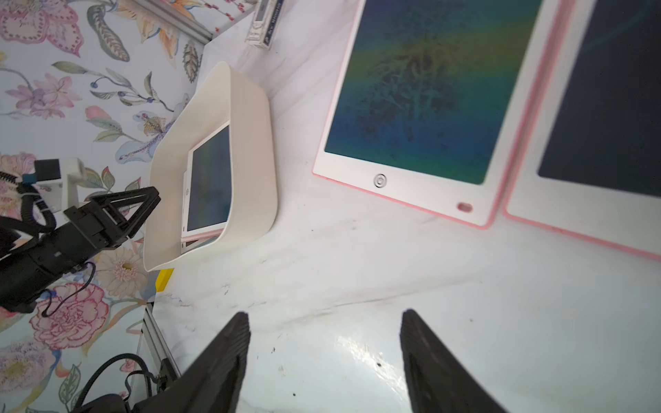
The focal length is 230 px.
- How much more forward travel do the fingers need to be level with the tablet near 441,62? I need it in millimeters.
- 170 millimeters
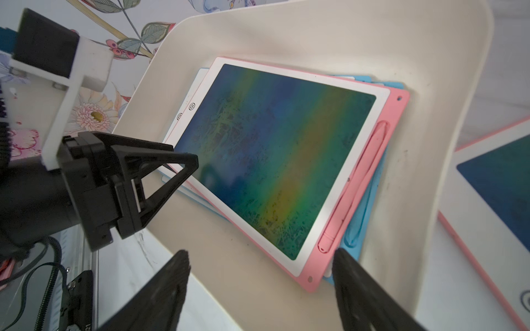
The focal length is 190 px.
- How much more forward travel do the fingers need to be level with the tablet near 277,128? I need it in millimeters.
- 130 millimeters
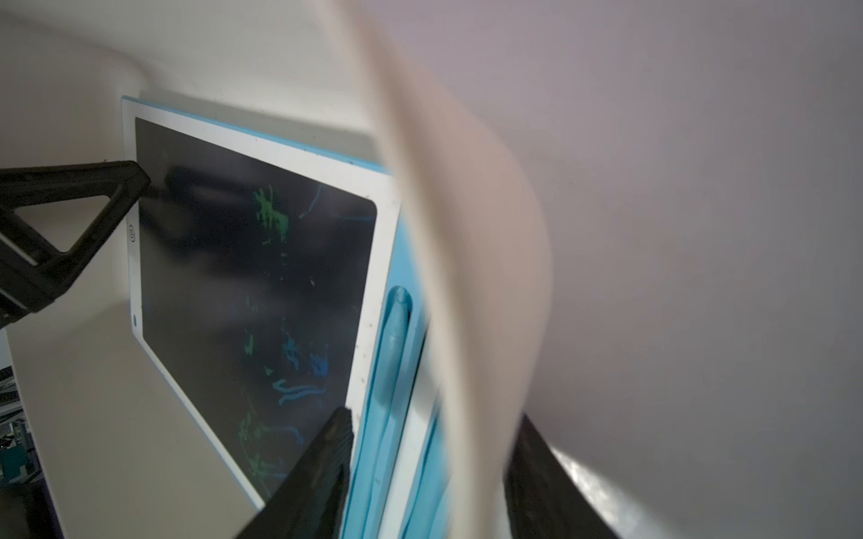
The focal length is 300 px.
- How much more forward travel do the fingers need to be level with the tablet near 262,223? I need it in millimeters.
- 57 millimeters
